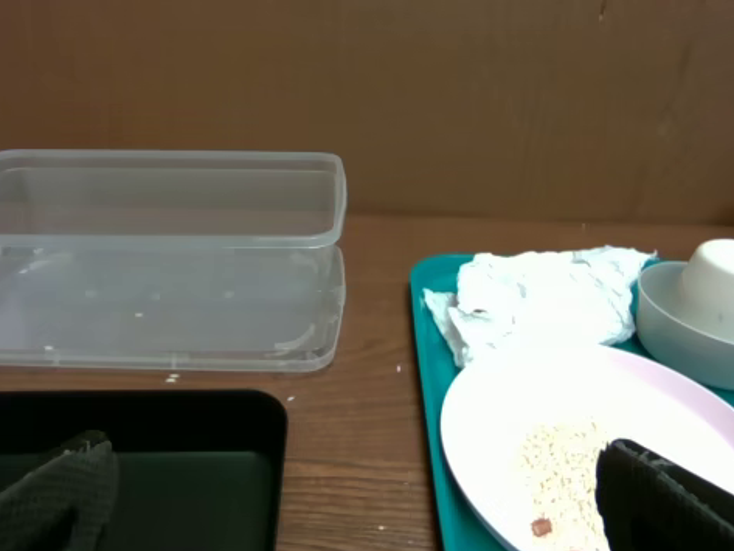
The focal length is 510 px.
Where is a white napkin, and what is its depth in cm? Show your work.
Position in the image: (547, 300)
Opposite edges: (433, 315), (630, 286)
Apparent span = √((630 − 433)² + (315 − 286)²) = 199 px
Physical span ≈ 15.7 cm
Depth = focal length × physical span ÷ apparent span = 510 × 15.7 ÷ 199 = 40.2 cm
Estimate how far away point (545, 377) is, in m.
0.34
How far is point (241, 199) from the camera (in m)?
0.48
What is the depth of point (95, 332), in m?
0.36
